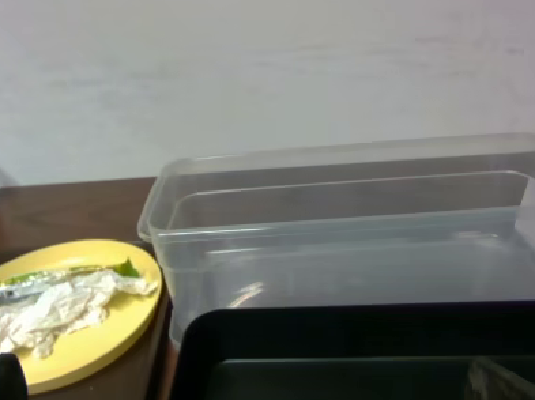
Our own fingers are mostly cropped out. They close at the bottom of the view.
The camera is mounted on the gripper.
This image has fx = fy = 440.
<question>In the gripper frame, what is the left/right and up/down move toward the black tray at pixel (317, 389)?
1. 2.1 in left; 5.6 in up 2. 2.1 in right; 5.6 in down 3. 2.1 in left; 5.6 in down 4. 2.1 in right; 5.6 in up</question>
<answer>2</answer>
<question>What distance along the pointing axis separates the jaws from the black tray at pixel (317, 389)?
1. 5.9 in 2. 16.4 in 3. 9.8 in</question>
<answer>1</answer>
